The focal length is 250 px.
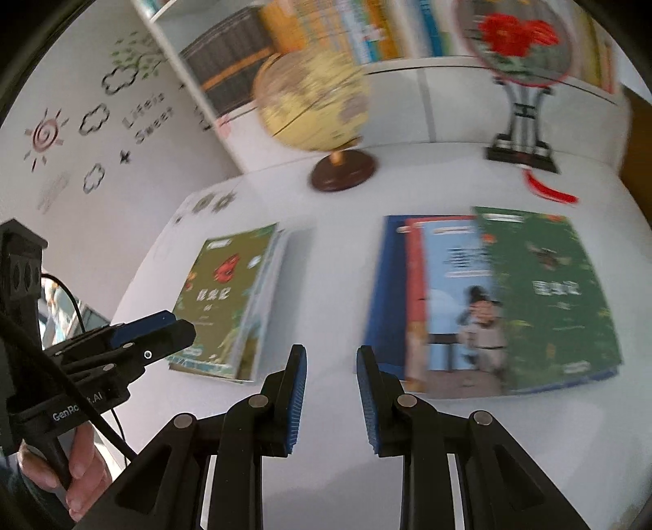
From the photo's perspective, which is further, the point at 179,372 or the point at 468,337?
the point at 179,372

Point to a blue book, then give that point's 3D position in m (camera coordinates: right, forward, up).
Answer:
(386,286), at (0.065, 0.282, 0.003)

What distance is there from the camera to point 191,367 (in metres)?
0.29

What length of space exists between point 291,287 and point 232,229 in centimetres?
23.9

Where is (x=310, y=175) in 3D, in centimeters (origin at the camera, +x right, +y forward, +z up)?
(-3.9, 47.1, 23.1)

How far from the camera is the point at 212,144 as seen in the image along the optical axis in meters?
1.65

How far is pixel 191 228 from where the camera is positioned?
57.0 cm

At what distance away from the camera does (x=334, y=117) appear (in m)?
0.29

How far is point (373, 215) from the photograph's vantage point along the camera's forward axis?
361 mm

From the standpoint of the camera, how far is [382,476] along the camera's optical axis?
17.7 cm

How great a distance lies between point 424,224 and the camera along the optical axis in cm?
29.9

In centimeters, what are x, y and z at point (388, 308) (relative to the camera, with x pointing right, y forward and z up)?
(6.4, 26.6, -2.1)

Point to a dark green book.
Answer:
(549, 293)

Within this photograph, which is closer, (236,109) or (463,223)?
(463,223)

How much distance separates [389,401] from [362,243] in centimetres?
28.0

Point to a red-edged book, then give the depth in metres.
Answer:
[448, 293], 0.238 metres

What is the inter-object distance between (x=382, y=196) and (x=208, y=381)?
380 millimetres

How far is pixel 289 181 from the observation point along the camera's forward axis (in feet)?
1.68

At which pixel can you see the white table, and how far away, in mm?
(333,286), 313 mm

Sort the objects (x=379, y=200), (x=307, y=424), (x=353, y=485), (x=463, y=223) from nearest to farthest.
(x=353, y=485)
(x=307, y=424)
(x=463, y=223)
(x=379, y=200)

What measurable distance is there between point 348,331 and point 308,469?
0.507 ft
